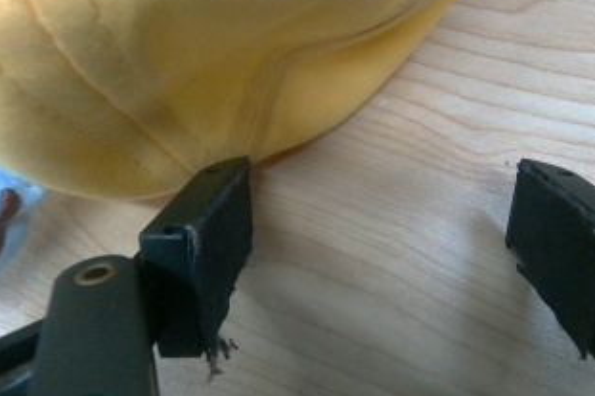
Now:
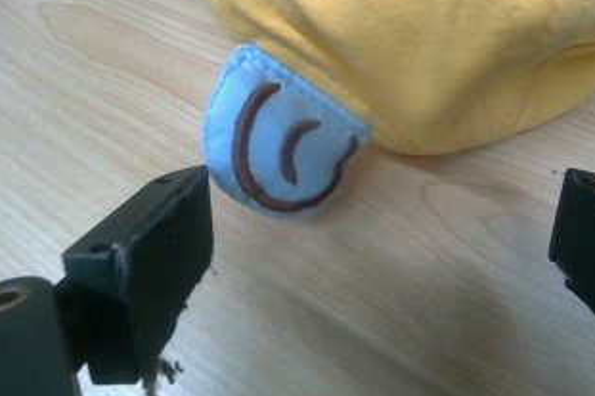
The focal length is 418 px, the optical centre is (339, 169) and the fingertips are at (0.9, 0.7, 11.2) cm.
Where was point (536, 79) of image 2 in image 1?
[268, 90]
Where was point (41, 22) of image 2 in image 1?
out of view
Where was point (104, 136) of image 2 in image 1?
out of view
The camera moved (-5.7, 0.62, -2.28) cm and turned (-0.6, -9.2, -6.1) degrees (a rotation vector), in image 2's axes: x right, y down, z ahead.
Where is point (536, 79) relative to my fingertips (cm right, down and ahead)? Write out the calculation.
Match in image 1: (268, 90)
Lens distortion: small
Without the rotation = (268, 90) rotated by (0.6, 9.2, 6.1) degrees = (344, 83)
Shift in x = 344 - 536 = -192 px
Pixels from centre = 344 - 339 = 5 px
Depth = (focal length · move right - pixels from centre · move ahead) / shift = (418 · (-5.7) - 5 · (-2.28)) / (-192) = (-2382.6 - (-11.4)) / (-192) = -2371.2 / (-192) = 12.3 cm
Right of the camera = (x - centre x) · depth / focal length = (536 - 339) · 12.3 / 418 = 5.8 cm
Down from the camera = (y - centre y) · depth / focal length = (79 - 169) · 12.3 / 418 = -2.6 cm
From the fingertips = (right, down, depth) - fingertips = (5.8, -2.6, 12.3) - (0.9, 0.7, 11.2) = (4.9, -3.3, 1.1) cm
Between the fingers? no
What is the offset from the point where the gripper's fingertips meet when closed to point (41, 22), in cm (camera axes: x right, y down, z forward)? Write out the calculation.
Match in image 1: out of view, so can't triangulate
Depth by eye ≈ 19.6 cm
Right of the camera ≈ -14.2 cm
Down from the camera ≈ -7.0 cm
From the fingertips = (right, down, depth) - fingertips = (-14.2, -7.0, 19.6) - (0.9, 0.7, 11.2) = (-15.1, -7.7, 8.4) cm
Between the fingers? no
